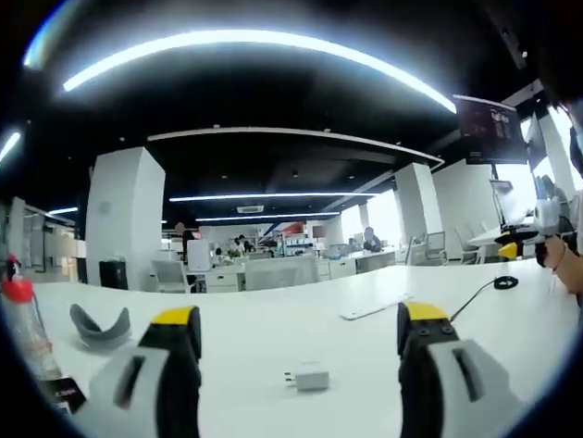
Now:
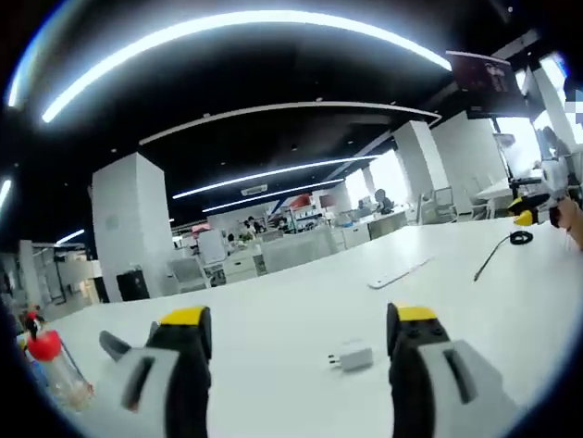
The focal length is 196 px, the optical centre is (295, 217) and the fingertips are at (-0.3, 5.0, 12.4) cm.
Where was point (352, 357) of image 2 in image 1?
[308, 378]
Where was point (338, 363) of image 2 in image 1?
[293, 382]
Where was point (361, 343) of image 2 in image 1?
[319, 365]
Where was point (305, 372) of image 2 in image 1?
[260, 385]
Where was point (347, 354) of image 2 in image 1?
[303, 374]
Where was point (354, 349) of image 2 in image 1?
[311, 370]
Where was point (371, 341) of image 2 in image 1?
[329, 366]
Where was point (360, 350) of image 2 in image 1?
[317, 372]
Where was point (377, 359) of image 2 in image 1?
[333, 384]
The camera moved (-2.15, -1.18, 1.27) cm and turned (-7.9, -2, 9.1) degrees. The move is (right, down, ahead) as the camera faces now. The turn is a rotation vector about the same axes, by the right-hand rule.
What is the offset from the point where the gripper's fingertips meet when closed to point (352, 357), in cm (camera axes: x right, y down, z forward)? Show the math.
Match in image 1: (308, 378)
Lens distortion: too large to triangulate
Depth by eye: about 21.4 cm
Right of the camera: about 7.9 cm
Down from the camera: about 19.8 cm
From the fingertips = (right, down, depth) - fingertips = (7.9, 19.8, 21.4) - (-0.3, 5.0, 12.4) = (8.2, 14.8, 9.0) cm
Is that point where the fingertips would close? no
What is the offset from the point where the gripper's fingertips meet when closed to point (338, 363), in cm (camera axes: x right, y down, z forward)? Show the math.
Match in image 1: (293, 382)
Lens distortion: too large to triangulate
Depth by eye: about 23.7 cm
Right of the camera: about 6.7 cm
Down from the camera: about 22.9 cm
From the fingertips = (right, down, depth) - fingertips = (6.7, 22.9, 23.7) - (-0.3, 5.0, 12.4) = (7.0, 17.9, 11.3) cm
Is that point where the fingertips would close? no
